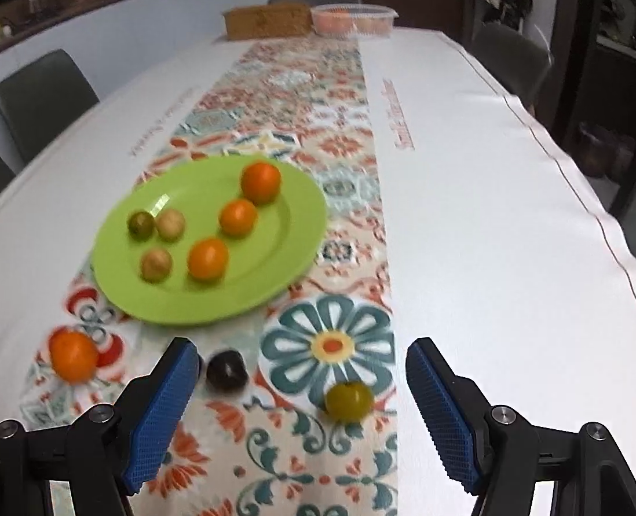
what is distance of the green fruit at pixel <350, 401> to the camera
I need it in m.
Approx. 0.193 meters
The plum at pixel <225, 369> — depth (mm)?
Approx. 209 millimeters
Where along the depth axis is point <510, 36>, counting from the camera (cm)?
Approx. 62.3 centimeters
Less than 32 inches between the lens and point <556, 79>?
No
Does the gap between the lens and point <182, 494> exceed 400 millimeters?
No
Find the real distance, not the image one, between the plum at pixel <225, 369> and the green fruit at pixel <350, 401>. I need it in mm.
Approx. 78 millimeters
